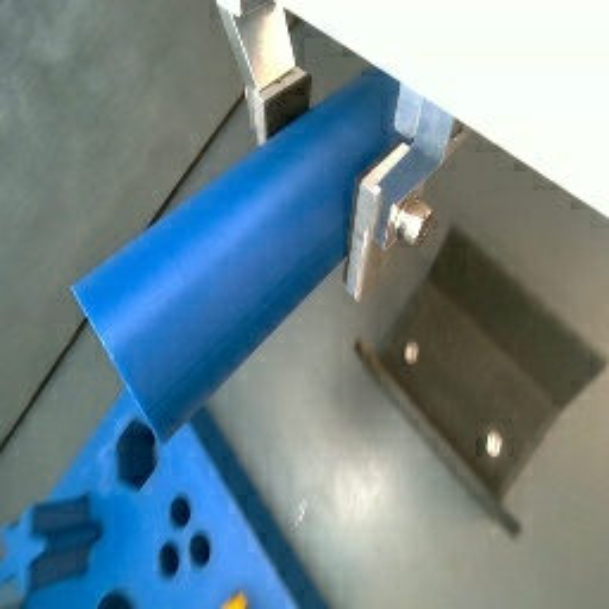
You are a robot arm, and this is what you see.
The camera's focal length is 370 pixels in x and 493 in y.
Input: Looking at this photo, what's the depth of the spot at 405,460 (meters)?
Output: 0.292
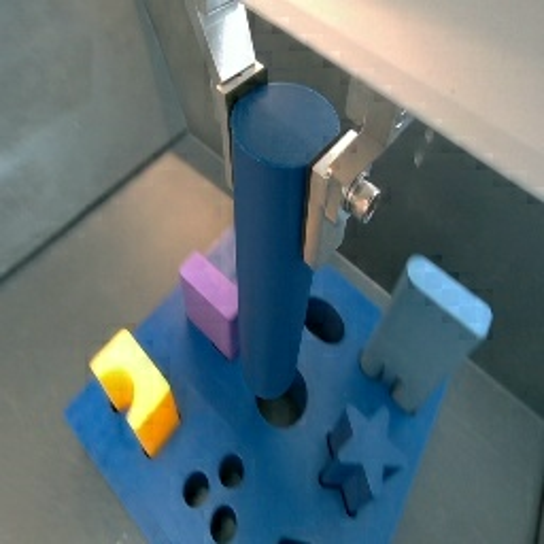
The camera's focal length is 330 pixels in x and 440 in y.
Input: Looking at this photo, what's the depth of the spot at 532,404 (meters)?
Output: 0.329
